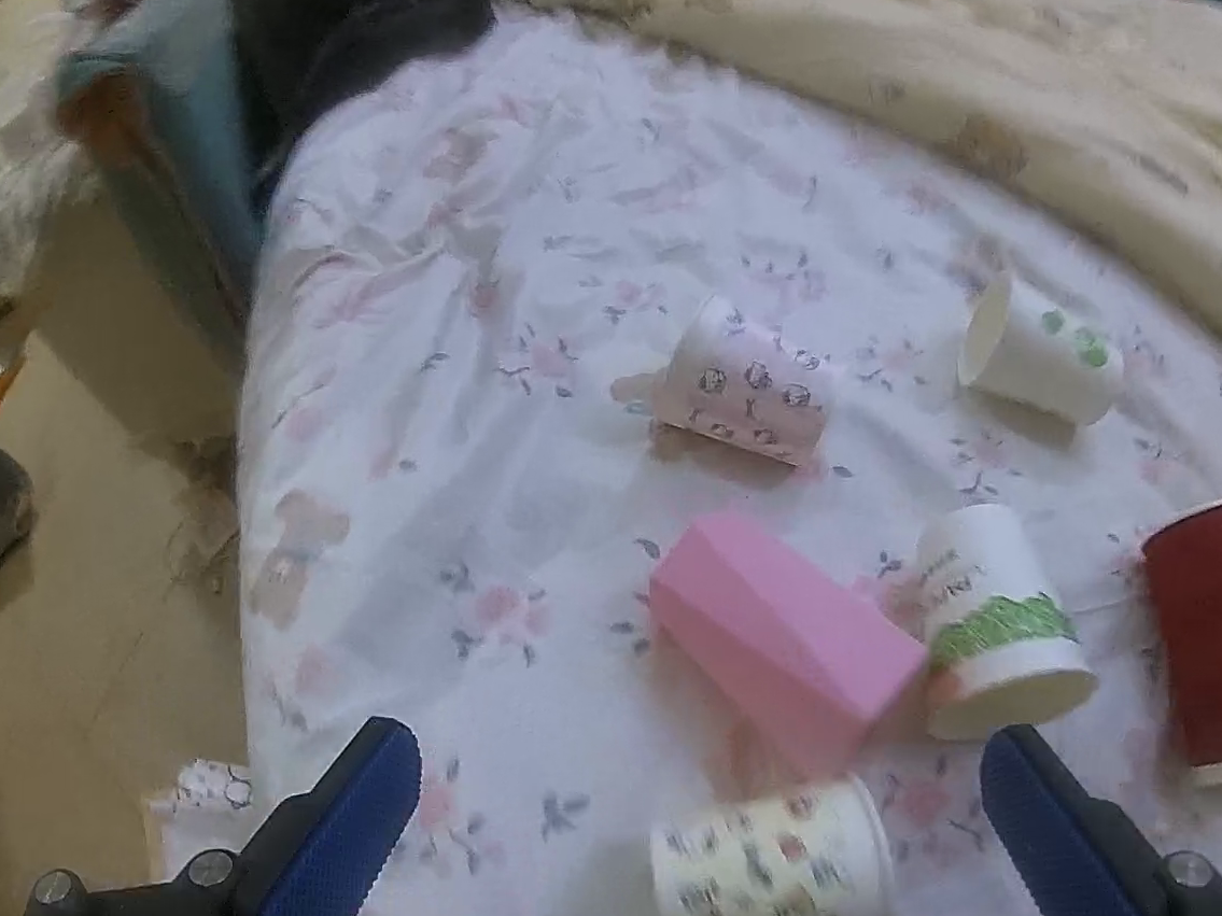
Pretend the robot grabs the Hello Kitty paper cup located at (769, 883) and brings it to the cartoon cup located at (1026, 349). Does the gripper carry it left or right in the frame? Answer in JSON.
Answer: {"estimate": "right"}
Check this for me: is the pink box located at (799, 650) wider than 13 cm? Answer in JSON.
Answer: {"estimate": false}
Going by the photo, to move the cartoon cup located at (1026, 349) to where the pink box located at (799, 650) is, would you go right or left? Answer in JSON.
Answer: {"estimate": "left"}
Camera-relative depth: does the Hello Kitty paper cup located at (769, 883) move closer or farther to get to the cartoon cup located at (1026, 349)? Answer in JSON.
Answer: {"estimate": "farther"}
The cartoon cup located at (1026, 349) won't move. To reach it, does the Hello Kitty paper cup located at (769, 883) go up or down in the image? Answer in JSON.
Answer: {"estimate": "up"}
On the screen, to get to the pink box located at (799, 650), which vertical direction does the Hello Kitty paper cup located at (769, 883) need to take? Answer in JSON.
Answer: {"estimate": "up"}
